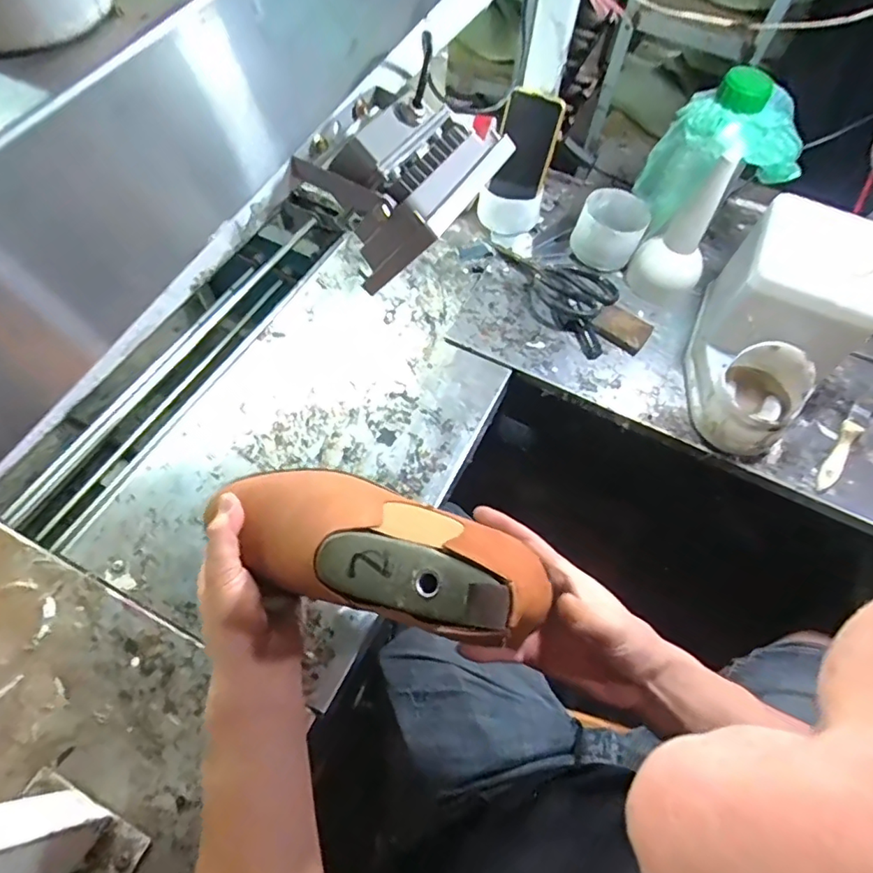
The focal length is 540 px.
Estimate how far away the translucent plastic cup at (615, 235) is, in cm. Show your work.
Opposite edges: (626, 191), (591, 269)
Actual size parallel to the image plane ≈ 11.6 cm
Size in pixels = √((626 − 591)² + (269 − 191)²) = 85 px
Depth = focal length × actual size ÷ size in pixels = 540 × 11.6 ÷ 85 = 73.7 cm
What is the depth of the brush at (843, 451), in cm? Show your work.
Opposite edges: (856, 422), (818, 492)
Actual size parallel to the image plane ≈ 9.1 cm
Size in pixels = √((856 − 818)² + (492 − 422)²) = 80 px
Depth = focal length × actual size ÷ size in pixels = 540 × 9.1 ÷ 80 = 61.4 cm
